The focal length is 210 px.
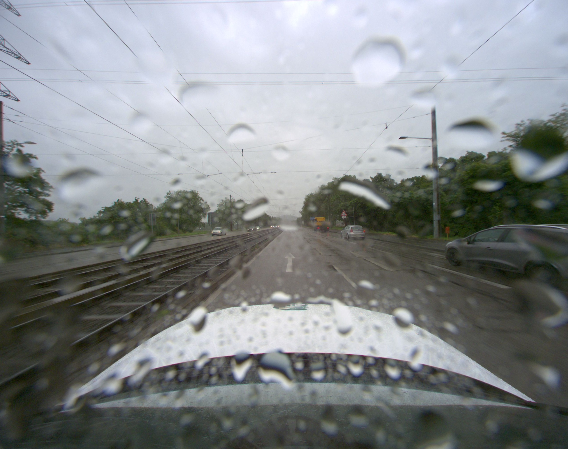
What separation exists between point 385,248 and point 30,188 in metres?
29.9

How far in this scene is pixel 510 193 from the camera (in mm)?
10613

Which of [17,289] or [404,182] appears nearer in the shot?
[17,289]

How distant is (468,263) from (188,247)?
55.1 ft

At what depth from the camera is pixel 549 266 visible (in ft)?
15.7

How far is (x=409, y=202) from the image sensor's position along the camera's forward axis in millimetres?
19262

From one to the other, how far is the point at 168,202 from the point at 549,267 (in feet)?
277

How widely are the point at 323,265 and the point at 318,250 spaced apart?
15.0 ft

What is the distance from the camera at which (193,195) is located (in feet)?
249

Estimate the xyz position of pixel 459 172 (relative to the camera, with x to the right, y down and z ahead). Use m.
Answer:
(9.49, -2.77, 11.78)

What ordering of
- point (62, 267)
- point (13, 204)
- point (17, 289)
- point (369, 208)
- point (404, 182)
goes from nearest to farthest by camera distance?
point (17, 289)
point (62, 267)
point (13, 204)
point (369, 208)
point (404, 182)

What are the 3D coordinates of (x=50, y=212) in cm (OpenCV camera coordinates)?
(-2288, -98, 2051)

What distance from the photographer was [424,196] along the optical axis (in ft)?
59.2

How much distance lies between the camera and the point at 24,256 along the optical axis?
14625 millimetres

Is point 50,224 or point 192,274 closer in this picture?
point 192,274

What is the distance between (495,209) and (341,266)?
1327 cm

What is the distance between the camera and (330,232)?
40.2 meters

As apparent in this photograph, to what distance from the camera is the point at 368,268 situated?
23.1 feet

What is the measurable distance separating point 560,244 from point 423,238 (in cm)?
1345

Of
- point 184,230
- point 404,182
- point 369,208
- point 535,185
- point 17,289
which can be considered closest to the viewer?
point 17,289

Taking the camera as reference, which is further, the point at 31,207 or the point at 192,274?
the point at 31,207

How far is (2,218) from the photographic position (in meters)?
16.1

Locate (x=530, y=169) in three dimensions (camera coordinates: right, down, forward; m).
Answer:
(10.92, -2.40, 9.59)
